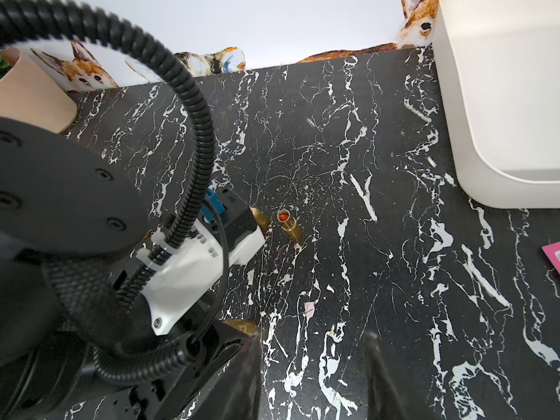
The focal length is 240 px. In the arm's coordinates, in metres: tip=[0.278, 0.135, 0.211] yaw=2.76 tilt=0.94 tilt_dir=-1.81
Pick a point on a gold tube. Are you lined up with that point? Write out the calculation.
Gold tube: at (295, 231)
Where the gripper would land if lowered vertically: (349, 341)
Offset right in the picture ≈ -0.064 m
Offset up in the picture ≈ 0.121 m
Picture right, in the arm's axes = (cos(yaw), sin(yaw)) = (cos(2.76), sin(2.76)) = (-0.928, 0.372)
Picture up, in the arm's axes = (-sin(yaw), cos(yaw)) = (-0.372, -0.928)
Move = offset right × picture right + offset up × picture up = -0.064 × (-0.928, 0.372) + 0.121 × (-0.372, -0.928) = (0.014, -0.136) m
Target = tip + move = (0.278, 0.135) + (0.014, -0.136) = (0.292, -0.001) m
Length of the move = √(0.014² + (-0.136)²) = 0.137 m
Lined up (within 0.02 m)? 0.137 ≥ 0.02, so no
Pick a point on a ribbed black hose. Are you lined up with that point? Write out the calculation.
Ribbed black hose: at (41, 18)
Where the gripper would land if lowered vertically: (349, 341)
Offset right in the picture ≈ -0.060 m
Offset up in the picture ≈ 0.073 m
Picture right, in the arm's axes = (cos(yaw), sin(yaw)) = (cos(2.76), sin(2.76)) = (-0.928, 0.372)
Picture up, in the arm's axes = (-sin(yaw), cos(yaw)) = (-0.372, -0.928)
Move = offset right × picture right + offset up × picture up = -0.060 × (-0.928, 0.372) + 0.073 × (-0.372, -0.928) = (0.029, -0.090) m
Target = tip + move = (0.278, 0.135) + (0.029, -0.090) = (0.307, 0.045) m
Length of the move = √(0.029² + (-0.090)²) = 0.095 m
Lined up (within 0.02 m)? 0.095 ≥ 0.02, so no
